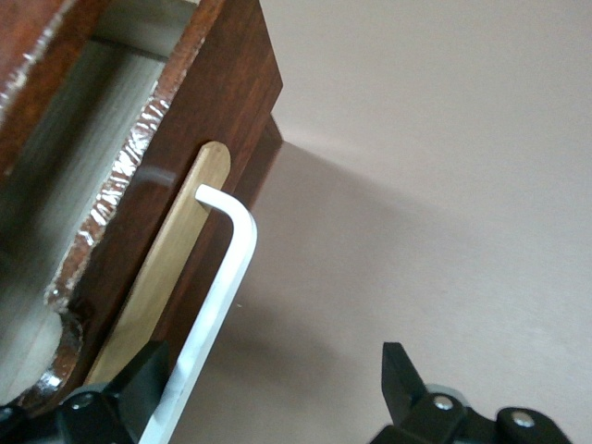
Question: What's the camera's distance to the handle?
Answer: It's about 0.138 m away.

Question: What's the camera's distance to the point at (292, 309)?
Answer: That's 0.290 m.

Question: Along the viewing direction, how far away is the point at (454, 169)?
Answer: Somewhere near 0.292 m.

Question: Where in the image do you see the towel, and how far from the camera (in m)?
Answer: I can't spot any towel.

